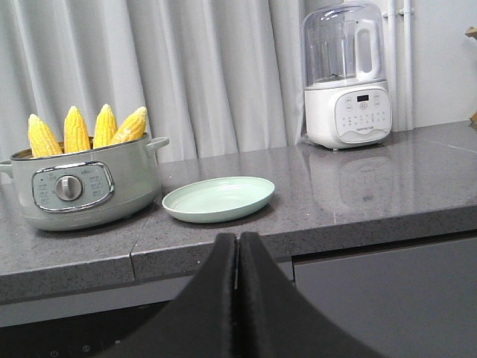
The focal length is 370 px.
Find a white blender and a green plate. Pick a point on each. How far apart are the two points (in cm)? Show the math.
White blender: at (346, 78), depth ~ 97.1 cm
Green plate: at (218, 198), depth ~ 68.3 cm
Gap in the image plane ~ 43.9 cm
Depth gap = 97.1 - 68.3 = 28.8 cm
Total distance = sqrt(gap in the image plane**2 + depth gap**2) = sqrt(43.9**2 + 28.8**2) = 52.5 cm
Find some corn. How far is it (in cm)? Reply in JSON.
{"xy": [83, 128], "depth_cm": 75.9}
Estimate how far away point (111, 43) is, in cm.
104.9
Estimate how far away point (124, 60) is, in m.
1.054
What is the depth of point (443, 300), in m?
0.579
